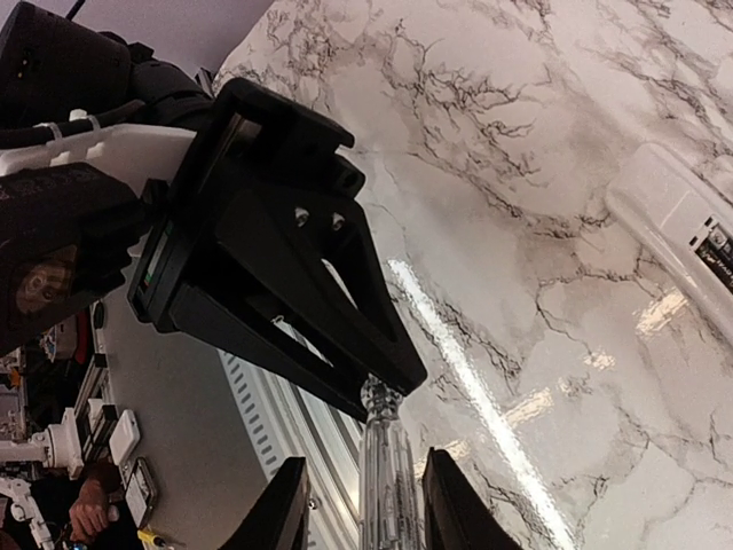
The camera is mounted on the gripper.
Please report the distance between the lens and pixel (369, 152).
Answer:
about 12.0 inches
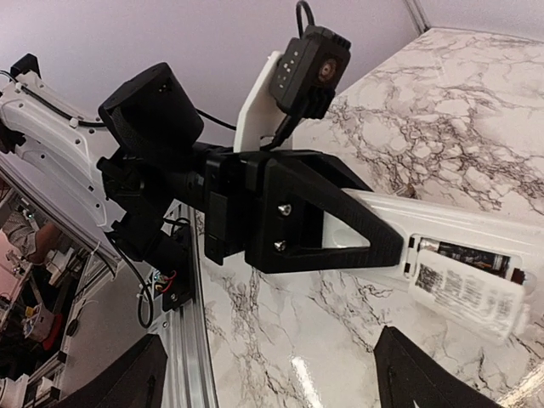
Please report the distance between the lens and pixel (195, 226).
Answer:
about 22.5 inches
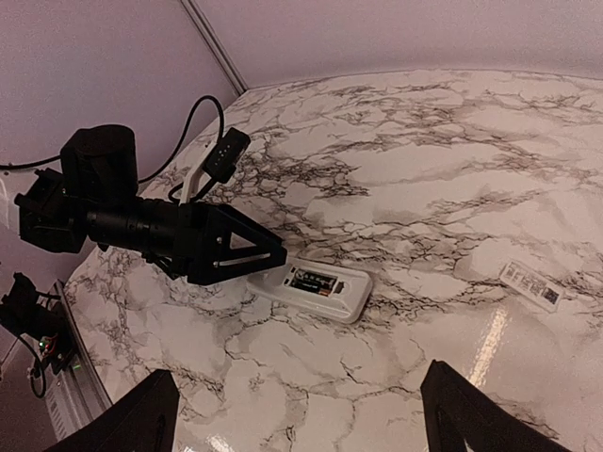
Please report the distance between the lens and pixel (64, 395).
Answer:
about 14.2 inches
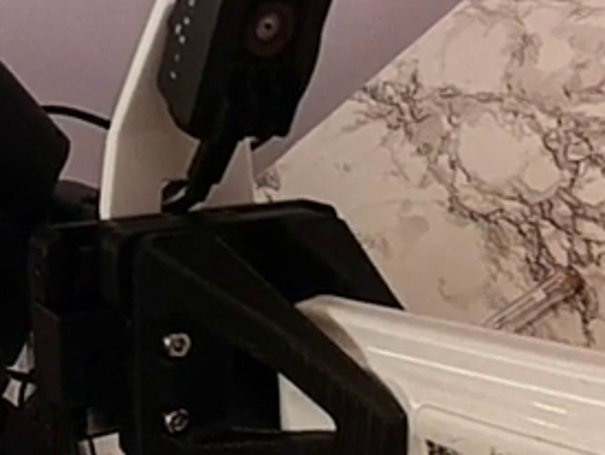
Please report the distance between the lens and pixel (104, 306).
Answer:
about 7.7 inches
